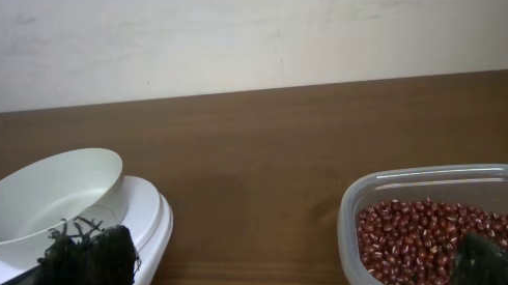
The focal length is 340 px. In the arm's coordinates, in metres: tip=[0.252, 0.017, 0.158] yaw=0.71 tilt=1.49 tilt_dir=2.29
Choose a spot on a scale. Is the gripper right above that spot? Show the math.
Scale: pixel (147, 219)
Where the gripper would land: below the image
Error right in the image ≈ -0.157 m
Error up in the image ≈ 0.161 m
Image right, in the arm's axes = (cos(yaw), sin(yaw)) = (cos(0.71), sin(0.71)) = (0.758, 0.652)
Image up, in the arm's axes = (-sin(yaw), cos(yaw)) = (-0.652, 0.758)
Move = error right · image right + error up · image up = -0.157 · (0.758, 0.652) + 0.161 · (-0.652, 0.758) = (-0.224, 0.020) m
New position = tip + move = (0.252, 0.017) + (-0.224, 0.020) = (0.028, 0.037) m
Length of the move = √((-0.224)² + 0.020²) = 0.225 m
Lined up (within 0.02 m)? 0.225 ≥ 0.02, so no
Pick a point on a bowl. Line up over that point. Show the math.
Bowl: pixel (504, 188)
Where the gripper would land: below the image
Error right in the image ≈ 0.145 m
Error up in the image ≈ 0.134 m
Image right, in the arm's axes = (cos(yaw), sin(yaw)) = (cos(0.71), sin(0.71)) = (0.758, 0.652)
Image up, in the arm's axes = (-sin(yaw), cos(yaw)) = (-0.652, 0.758)
Move = error right · image right + error up · image up = 0.145 · (0.758, 0.652) + 0.134 · (-0.652, 0.758) = (0.023, 0.196) m
New position = tip + move = (0.252, 0.017) + (0.023, 0.196) = (0.275, 0.213) m
Length of the move = √(0.023² + 0.196²) = 0.197 m
Lined up to begin with (within 0.02 m)? 0.197 ≥ 0.02, so no
